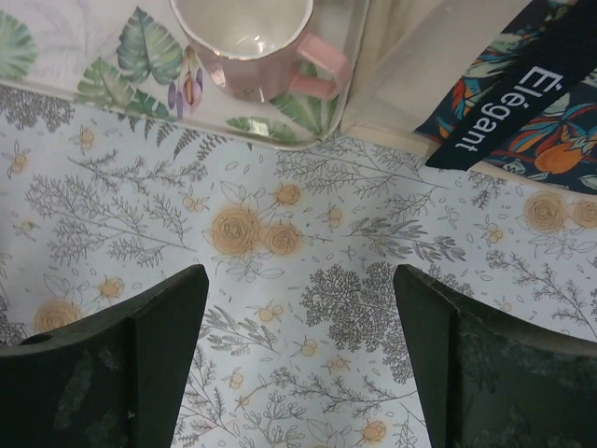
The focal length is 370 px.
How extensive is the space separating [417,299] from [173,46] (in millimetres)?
305

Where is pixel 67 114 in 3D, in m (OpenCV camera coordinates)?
(-0.206, -0.100, 0.317)

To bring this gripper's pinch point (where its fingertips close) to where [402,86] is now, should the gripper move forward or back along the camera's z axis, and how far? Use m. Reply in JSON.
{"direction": "forward", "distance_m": 0.096}

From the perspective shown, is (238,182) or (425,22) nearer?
(425,22)

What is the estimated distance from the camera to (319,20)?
0.320m

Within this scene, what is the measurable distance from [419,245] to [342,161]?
0.331 feet

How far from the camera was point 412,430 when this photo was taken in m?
0.319

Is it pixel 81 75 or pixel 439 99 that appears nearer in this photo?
pixel 439 99

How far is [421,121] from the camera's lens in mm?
274

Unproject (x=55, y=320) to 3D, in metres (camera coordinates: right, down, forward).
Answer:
(-0.213, 0.080, 0.312)

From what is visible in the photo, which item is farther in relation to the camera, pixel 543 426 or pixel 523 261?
pixel 523 261

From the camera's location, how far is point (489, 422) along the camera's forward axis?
7.5 cm

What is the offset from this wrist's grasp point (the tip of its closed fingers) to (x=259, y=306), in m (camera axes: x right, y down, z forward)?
(-0.035, 0.049, 0.169)

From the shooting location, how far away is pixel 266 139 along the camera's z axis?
318 millimetres

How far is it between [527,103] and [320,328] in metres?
0.228

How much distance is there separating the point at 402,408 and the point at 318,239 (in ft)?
0.545

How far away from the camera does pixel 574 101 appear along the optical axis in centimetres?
22.3

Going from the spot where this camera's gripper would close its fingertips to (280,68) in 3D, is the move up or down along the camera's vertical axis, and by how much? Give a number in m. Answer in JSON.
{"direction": "up", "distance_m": 0.121}

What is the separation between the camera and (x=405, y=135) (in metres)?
0.309

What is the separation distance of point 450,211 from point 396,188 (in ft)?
0.171

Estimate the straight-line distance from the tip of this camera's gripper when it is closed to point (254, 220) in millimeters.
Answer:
177

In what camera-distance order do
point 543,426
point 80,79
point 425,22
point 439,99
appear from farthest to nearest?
point 80,79
point 439,99
point 425,22
point 543,426

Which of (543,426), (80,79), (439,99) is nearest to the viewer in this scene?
(543,426)

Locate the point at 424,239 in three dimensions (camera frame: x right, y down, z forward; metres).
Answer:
(0.109, 0.010, 0.324)

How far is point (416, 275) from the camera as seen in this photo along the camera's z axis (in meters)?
0.127

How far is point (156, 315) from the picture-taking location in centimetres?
10.0

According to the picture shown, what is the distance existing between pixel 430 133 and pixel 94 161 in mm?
283
